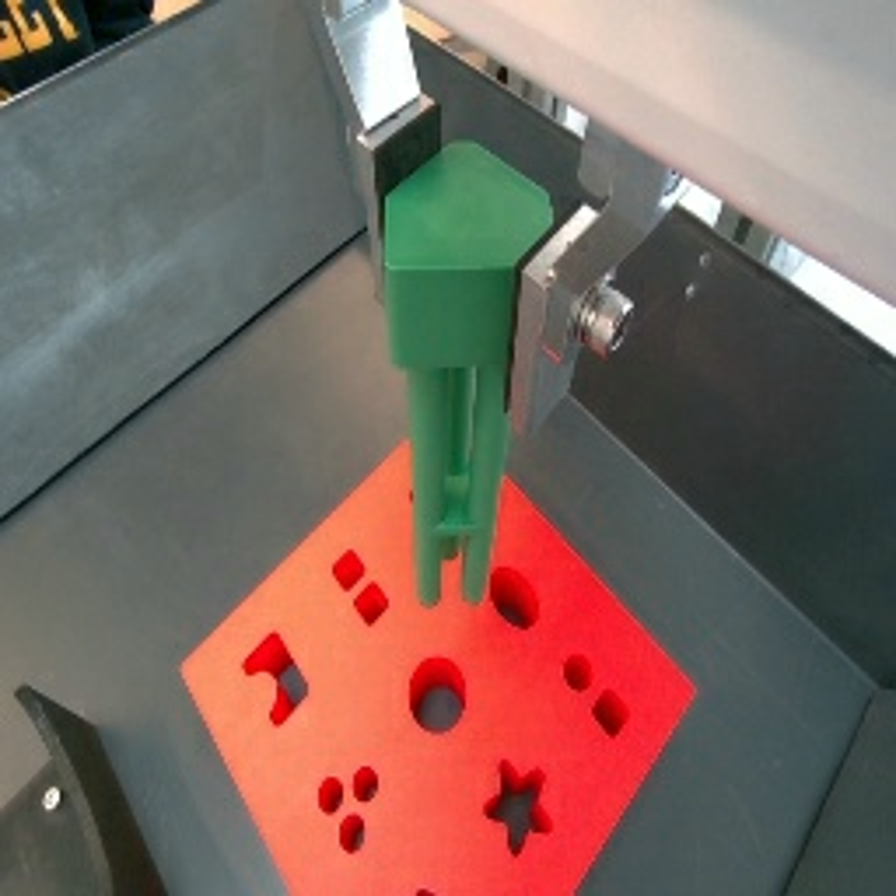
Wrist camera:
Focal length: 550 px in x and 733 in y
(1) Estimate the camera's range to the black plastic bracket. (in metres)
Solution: That's 0.344 meters.
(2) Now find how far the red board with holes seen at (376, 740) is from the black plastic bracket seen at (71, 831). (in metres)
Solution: 0.204 meters
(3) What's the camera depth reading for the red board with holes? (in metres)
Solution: 0.323 meters, roughly.
